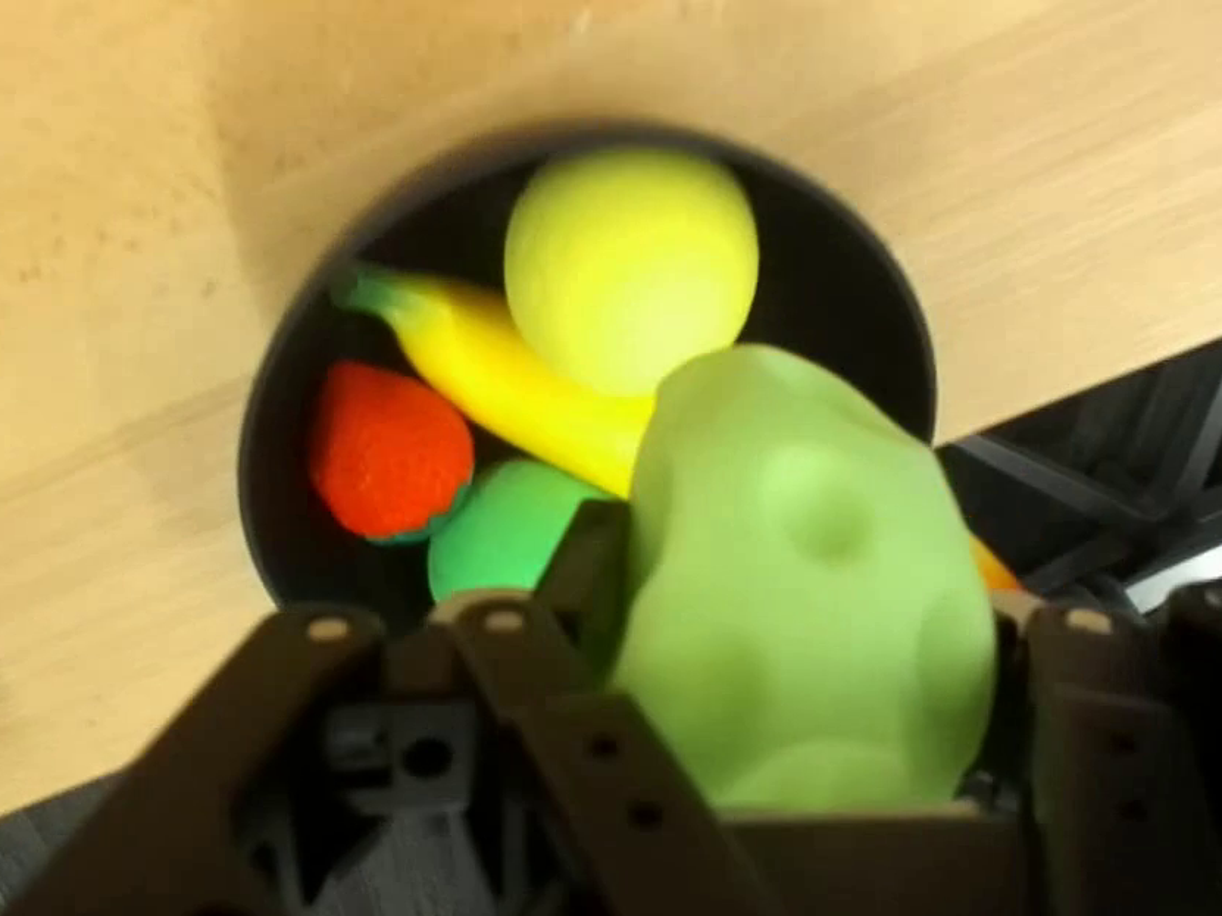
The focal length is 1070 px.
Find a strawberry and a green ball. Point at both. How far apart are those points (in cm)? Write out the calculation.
Strawberry: pixel (390, 447), depth ≈ 30.1 cm
Green ball: pixel (515, 531), depth ≈ 29.7 cm
Offset across the image ≈ 4.2 cm
Depth offset = 30.1 − 29.7 = 0.4 cm
Distance = √(offset across the image² + depth offset²) = √(4.2² + 0.4²) = 4.2 cm
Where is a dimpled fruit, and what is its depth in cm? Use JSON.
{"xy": [809, 588], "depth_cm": 13.4}
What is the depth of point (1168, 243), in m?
0.32
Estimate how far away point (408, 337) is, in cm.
28.7
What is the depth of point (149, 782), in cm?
10.0
